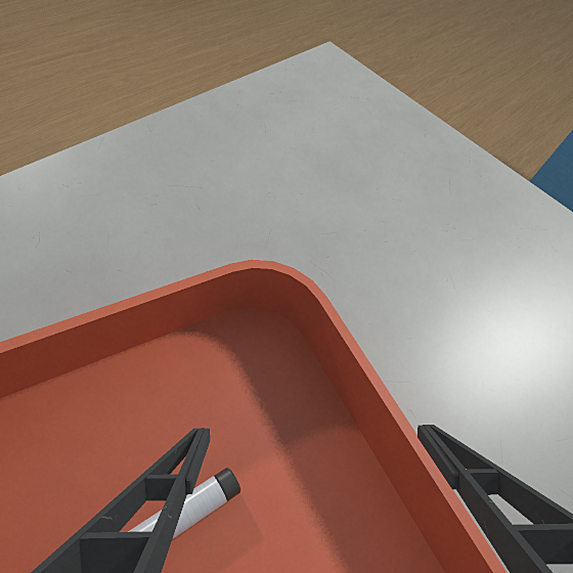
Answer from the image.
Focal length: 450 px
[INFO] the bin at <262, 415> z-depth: 0.277 m
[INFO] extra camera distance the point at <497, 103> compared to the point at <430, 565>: 2.011 m
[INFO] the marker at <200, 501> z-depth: 0.233 m
